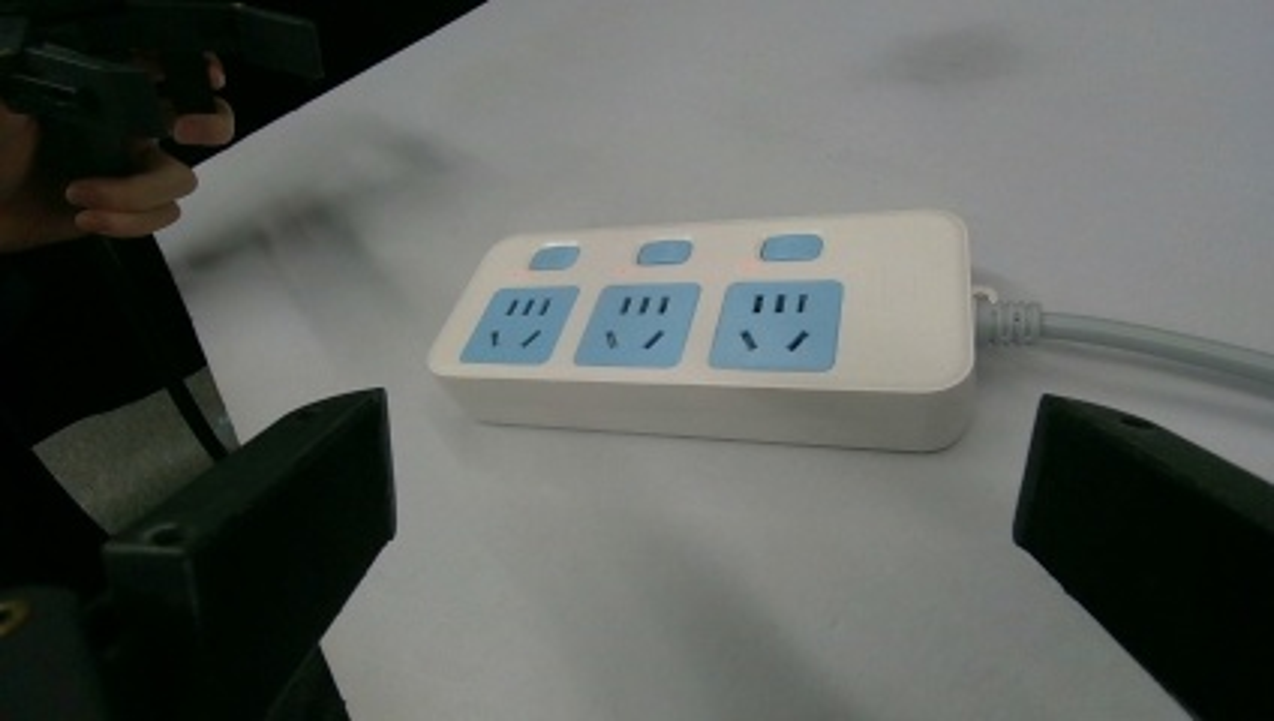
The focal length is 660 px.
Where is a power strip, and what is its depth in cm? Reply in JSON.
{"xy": [776, 328], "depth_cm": 18.2}
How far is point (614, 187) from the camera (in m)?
0.309
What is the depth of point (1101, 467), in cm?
7.8
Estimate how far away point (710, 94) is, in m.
0.340
